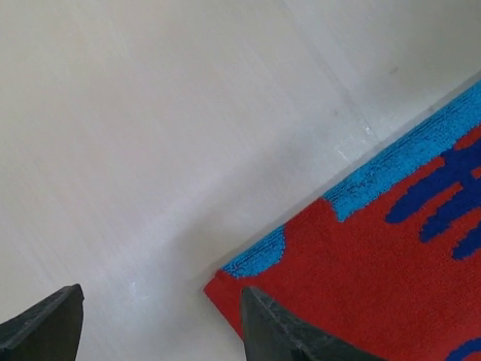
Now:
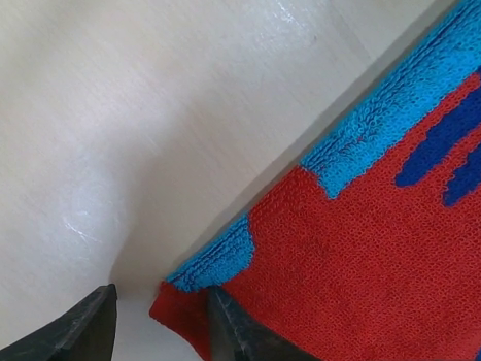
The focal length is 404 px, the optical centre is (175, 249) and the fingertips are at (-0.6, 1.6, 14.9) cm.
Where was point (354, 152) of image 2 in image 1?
[357, 191]
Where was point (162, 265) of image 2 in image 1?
[219, 252]
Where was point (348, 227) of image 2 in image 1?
[350, 245]
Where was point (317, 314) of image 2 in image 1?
[323, 306]
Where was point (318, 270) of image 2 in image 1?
[326, 272]
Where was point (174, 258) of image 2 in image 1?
[228, 250]
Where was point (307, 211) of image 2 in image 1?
[323, 227]
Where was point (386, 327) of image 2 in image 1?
[375, 327]
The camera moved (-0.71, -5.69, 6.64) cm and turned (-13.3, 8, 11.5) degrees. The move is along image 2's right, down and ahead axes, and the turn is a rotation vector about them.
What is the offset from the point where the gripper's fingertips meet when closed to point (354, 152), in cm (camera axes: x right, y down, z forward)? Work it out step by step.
Same point in image 1: (357, 191)
Lens distortion: small
Without the rotation = (357, 191) rotated by (13.3, -8, -11.5) degrees = (278, 65)
Shift in y = 65 - 152 = -87 px
Pixels from centre = 65 - 249 = -184 px
Depth = (focal length * move down - pixels from centre * move ahead) / shift = (404 * (-5.69) - (-184) * 6.64) / (-87) = (-2298.76 - (-1221.76)) / (-87) = -1077 / (-87) = 12.4 cm
Right of the camera = (x - centre x) * depth / focal length = (354 - 175) * 12.4 / 404 = 5.5 cm
Down from the camera = (y - centre y) * depth / focal length = (152 - 249) * 12.4 / 404 = -3.0 cm
From the fingertips = (right, down, depth) - fingertips = (5.5, -3.0, 12.4) - (-0.6, 1.6, 14.9) = (6.1, -4.6, -2.5) cm
Between the fingers? no
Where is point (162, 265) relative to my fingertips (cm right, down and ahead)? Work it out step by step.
Same point in image 1: (219, 252)
Lens distortion: small
Without the rotation = (219, 252) rotated by (13.3, -8, -11.5) degrees = (153, 154)
Shift in y = 154 - 265 = -111 px
Pixels from centre = 154 - 249 = -95 px
Depth = (focal length * move down - pixels from centre * move ahead) / shift = (404 * (-5.69) - (-95) * 6.64) / (-111) = (-2298.76 - (-630.8)) / (-111) = -1667.96 / (-111) = 15.0 cm
Right of the camera = (x - centre x) * depth / focal length = (162 - 175) * 15.0 / 404 = -0.5 cm
Down from the camera = (y - centre y) * depth / focal length = (265 - 249) * 15.0 / 404 = 0.6 cm
From the fingertips = (right, down, depth) - fingertips = (-0.5, 0.6, 15.0) - (-0.6, 1.6, 14.9) = (0.1, -1.0, 0.1) cm
Between the fingers? maybe
